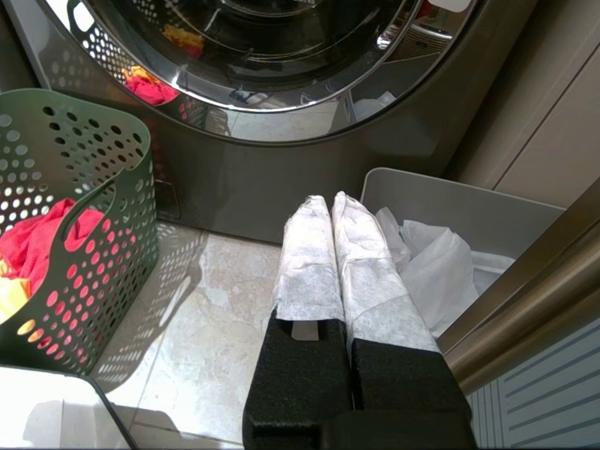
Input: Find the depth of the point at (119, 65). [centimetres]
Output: 57.4 cm
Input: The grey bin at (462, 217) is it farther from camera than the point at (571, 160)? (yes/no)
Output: yes
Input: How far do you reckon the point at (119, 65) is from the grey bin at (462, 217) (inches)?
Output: 22.0 in
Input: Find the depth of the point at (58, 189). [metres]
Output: 0.780 m
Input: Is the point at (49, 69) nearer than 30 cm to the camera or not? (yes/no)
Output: no
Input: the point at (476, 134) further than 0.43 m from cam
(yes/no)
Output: yes
